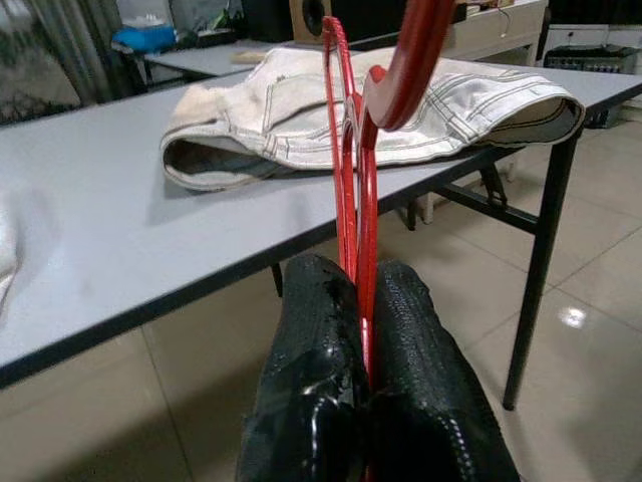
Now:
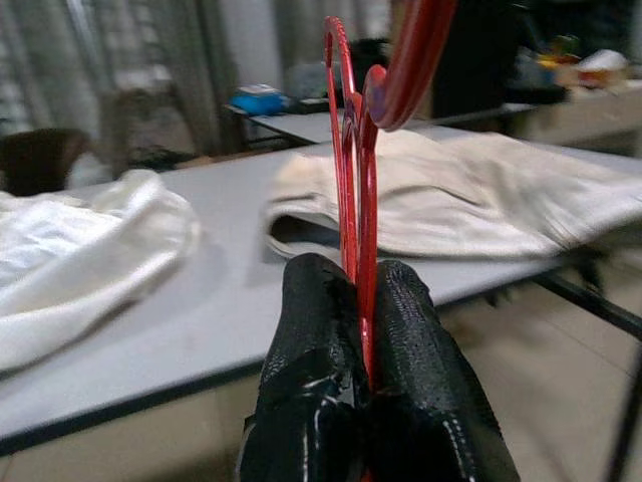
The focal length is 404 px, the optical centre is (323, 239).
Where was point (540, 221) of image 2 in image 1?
[446, 124]
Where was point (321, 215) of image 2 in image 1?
[224, 138]
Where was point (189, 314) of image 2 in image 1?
[82, 261]
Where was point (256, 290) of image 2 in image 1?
[160, 228]
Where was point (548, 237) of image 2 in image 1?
[454, 138]
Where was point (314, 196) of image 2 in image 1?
[215, 121]
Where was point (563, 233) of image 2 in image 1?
[468, 132]
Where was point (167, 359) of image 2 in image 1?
[59, 311]
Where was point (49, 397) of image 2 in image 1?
out of view
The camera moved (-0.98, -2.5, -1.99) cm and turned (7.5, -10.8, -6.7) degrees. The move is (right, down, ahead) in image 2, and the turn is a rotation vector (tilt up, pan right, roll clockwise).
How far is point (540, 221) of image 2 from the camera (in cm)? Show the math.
Same point in image 1: (446, 124)
Lens distortion: small
Without the rotation = (446, 124) rotated by (-7.5, 10.8, 6.7) degrees = (541, 193)
Disparity in y = 193 - 221 = -28 px
Pixels from centre = 193 - 239 = -46 px
Depth = (focal length * move down - pixels from centre * move ahead) / disparity = (404 * (-2.5) - (-46) * (-1.99)) / (-28) = (-1010 - 91.54) / (-28) = -1101.54 / (-28) = 39.3 cm
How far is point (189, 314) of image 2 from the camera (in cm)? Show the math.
Same point in image 1: (82, 261)
Lens distortion: small
Without the rotation = (82, 261) rotated by (-7.5, 10.8, 6.7) degrees = (170, 288)
Disparity in y = 288 - 314 = -26 px
Pixels from centre = 288 - 239 = 49 px
Depth = (focal length * move down - pixels from centre * move ahead) / disparity = (404 * (-2.5) - 49 * (-1.99)) / (-26) = (-1010 - (-97.51)) / (-26) = -912.49 / (-26) = 35.1 cm
